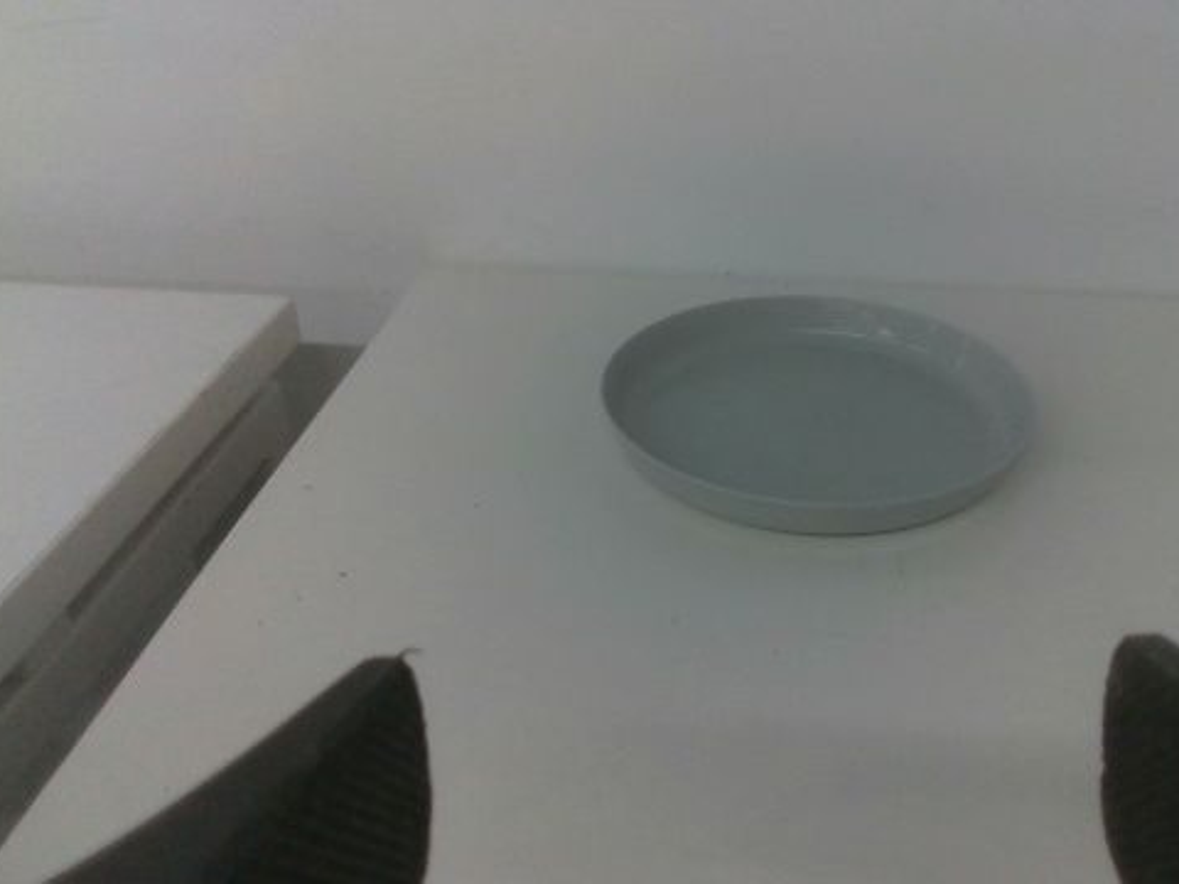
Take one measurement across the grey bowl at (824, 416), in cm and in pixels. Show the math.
Physical size: about 17.6 cm
Edge pixels: (610, 416), (1032, 416)
Size in pixels = 1032 - 610 = 422 px
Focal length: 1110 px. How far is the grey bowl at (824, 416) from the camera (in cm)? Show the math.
Depth = focal length * physical size / size in pixels = 1110 * 17.6 / 422 = 46.3 cm
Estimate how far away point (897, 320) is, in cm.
53.4
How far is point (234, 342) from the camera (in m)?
0.524
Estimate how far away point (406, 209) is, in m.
0.608
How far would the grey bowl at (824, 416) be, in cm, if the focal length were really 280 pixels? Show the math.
Depth = focal length * physical size / size in pixels = 280 * 17.6 / 422 = 11.7 cm
